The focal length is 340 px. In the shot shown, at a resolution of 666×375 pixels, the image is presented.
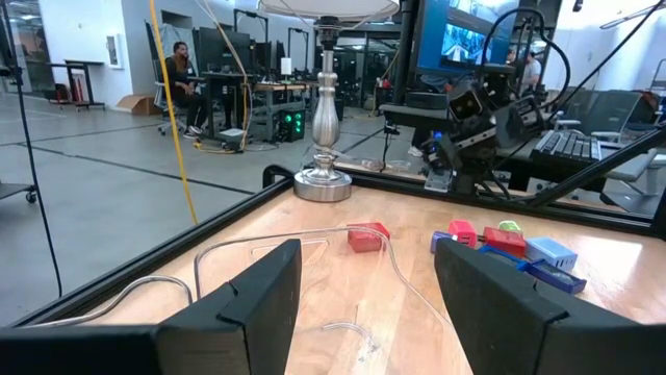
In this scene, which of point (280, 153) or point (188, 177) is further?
point (280, 153)

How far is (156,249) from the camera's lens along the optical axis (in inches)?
17.07

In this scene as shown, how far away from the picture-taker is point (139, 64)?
18.357ft

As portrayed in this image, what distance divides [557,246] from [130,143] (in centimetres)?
473.1

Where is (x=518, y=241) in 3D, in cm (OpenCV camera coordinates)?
(27.1, 7.4, 49.6)

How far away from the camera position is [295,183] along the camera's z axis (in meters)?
0.706

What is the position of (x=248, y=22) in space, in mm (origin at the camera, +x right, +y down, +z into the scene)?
(-1324, -2551, 5071)

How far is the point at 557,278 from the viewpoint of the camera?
0.439m

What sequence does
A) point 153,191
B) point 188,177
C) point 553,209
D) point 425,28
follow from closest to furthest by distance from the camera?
point 553,209 < point 425,28 < point 153,191 < point 188,177

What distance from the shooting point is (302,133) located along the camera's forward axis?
201.74 inches

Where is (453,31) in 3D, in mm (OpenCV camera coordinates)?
(398, -539, 1134)

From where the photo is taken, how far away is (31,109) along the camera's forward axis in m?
5.249

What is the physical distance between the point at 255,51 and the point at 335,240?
478.0 centimetres

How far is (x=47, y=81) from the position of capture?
18.399ft

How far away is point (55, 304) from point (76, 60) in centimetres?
698.9

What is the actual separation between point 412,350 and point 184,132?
16.487ft

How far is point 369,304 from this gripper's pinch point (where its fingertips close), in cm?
30.0

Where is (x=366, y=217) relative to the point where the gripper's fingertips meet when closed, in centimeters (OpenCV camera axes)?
(4.7, 2.9, 51.2)

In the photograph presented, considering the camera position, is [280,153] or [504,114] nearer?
[504,114]

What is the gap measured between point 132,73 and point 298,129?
3.032m

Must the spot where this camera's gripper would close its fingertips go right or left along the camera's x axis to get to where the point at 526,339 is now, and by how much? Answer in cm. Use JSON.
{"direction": "right", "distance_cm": 2.6}

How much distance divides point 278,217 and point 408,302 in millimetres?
286

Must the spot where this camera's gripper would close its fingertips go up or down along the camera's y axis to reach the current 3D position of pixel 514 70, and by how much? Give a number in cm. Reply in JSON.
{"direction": "up", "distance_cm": 22.1}

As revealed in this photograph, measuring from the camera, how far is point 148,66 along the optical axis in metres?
5.694

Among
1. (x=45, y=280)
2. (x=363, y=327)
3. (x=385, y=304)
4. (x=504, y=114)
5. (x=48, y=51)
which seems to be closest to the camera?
(x=363, y=327)

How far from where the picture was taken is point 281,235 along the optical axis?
0.531 m
